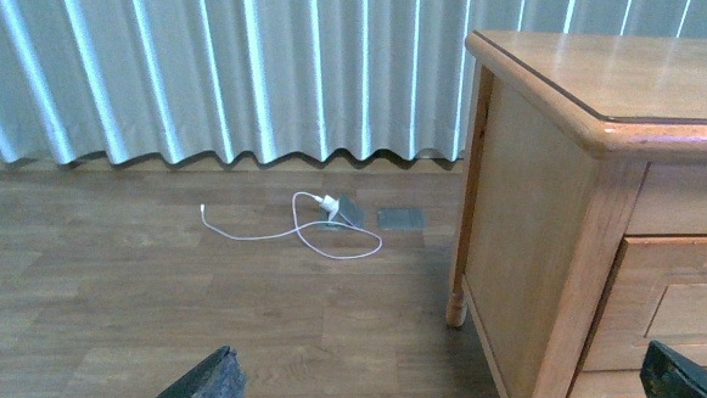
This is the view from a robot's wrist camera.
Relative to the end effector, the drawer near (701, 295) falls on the right.
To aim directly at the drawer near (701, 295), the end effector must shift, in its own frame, down.
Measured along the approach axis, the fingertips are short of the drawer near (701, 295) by 27.6 cm.
